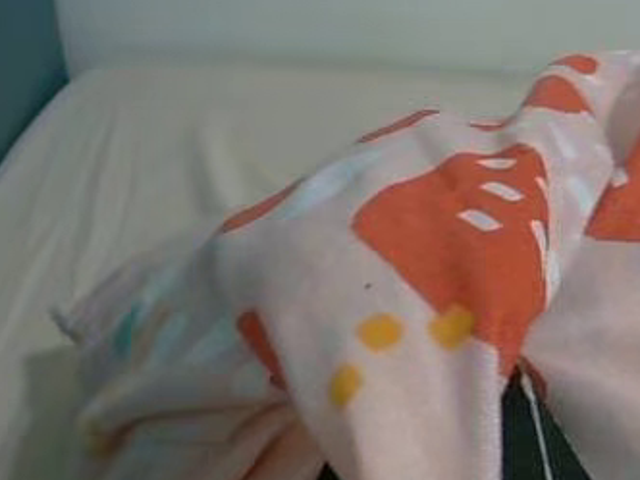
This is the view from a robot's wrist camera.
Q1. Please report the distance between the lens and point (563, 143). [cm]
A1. The depth is 12.8 cm.

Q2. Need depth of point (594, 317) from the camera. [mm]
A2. Depth: 113 mm.

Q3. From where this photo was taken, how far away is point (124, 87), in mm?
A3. Around 856 mm.

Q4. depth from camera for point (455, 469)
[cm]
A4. Estimated at 6.9 cm.

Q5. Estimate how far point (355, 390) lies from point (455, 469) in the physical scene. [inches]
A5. Looks like 0.5 in.

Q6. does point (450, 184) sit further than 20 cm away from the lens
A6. no

